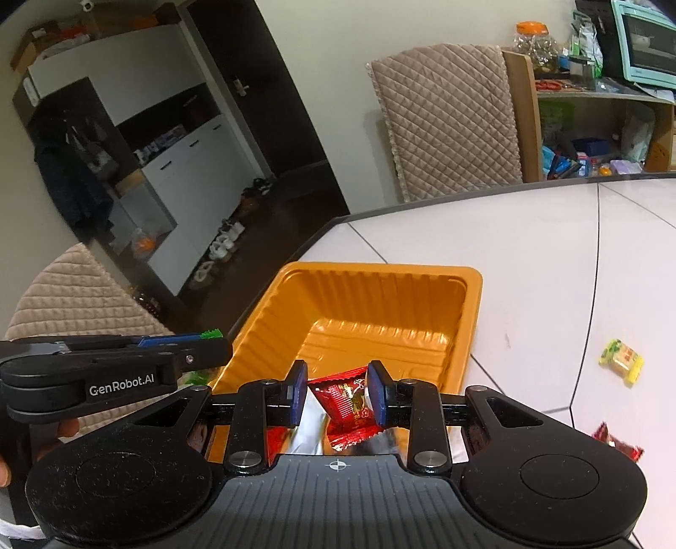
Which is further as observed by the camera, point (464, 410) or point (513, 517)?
point (464, 410)

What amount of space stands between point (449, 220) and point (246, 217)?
2.42 metres

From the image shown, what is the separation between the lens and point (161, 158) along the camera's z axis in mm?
1819

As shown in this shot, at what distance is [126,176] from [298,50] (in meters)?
1.50

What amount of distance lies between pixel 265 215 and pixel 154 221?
3.027 ft

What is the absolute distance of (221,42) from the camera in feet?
6.69

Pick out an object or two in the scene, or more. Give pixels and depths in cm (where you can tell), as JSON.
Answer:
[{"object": "red-wrapped snack", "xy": [349, 401], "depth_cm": 13.3}, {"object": "red packet", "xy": [617, 444]}, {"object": "orange plastic tray", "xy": [380, 279], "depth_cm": 29.9}, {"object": "yellow-green candy", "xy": [621, 361]}]

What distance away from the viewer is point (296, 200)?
246.7 cm

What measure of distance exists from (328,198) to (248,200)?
799 millimetres

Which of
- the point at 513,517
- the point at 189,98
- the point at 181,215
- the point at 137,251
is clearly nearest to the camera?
the point at 513,517

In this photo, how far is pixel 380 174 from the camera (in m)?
1.30

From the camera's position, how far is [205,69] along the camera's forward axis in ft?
7.09

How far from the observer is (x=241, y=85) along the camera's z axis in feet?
7.80

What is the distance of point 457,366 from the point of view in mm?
202

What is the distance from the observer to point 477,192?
1.464 feet

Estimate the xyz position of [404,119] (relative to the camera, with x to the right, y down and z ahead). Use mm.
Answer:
(209, -544, 875)

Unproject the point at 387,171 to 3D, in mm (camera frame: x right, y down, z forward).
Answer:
(209, -518, 1282)

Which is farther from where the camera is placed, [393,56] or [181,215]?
[181,215]
